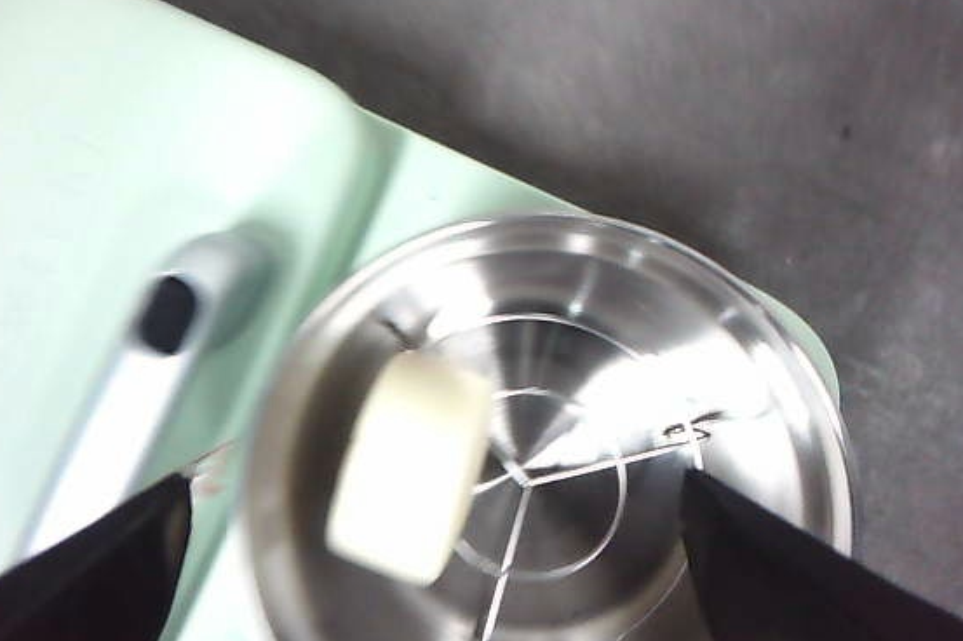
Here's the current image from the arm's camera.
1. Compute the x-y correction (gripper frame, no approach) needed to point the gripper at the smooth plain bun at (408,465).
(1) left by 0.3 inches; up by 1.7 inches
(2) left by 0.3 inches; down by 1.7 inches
2
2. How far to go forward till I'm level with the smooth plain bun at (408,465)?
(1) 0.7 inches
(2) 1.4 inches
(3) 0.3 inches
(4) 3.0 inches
4
